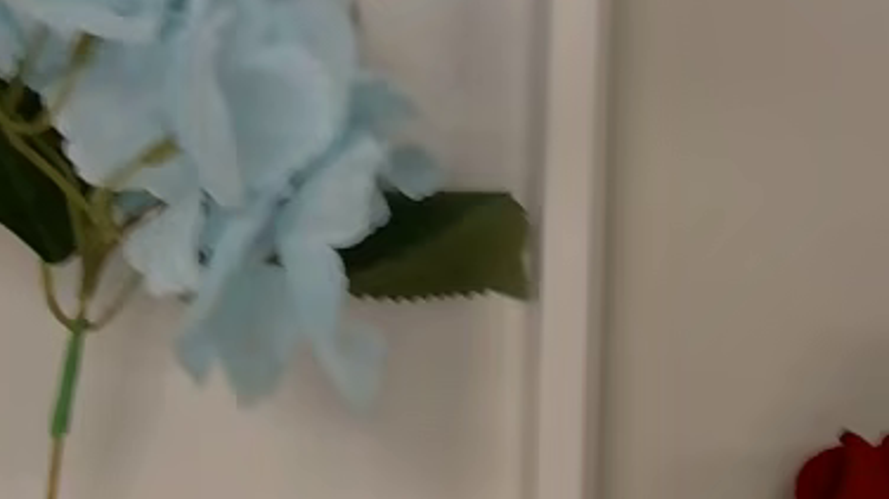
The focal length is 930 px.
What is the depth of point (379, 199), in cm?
19.7
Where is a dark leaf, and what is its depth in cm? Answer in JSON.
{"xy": [39, 211], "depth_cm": 23.8}
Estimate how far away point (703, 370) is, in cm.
28.6
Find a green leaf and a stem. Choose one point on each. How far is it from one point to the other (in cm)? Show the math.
Green leaf: at (455, 244), depth ≈ 25.0 cm
Stem: at (62, 417), depth ≈ 25.7 cm
Offset in the image plane ≈ 11.9 cm
Depth offset = 25.7 - 25.0 = 0.7 cm
Total distance = √(offset in the image plane² + depth offset²) = √(11.9² + 0.7²) = 11.9 cm
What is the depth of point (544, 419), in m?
0.250
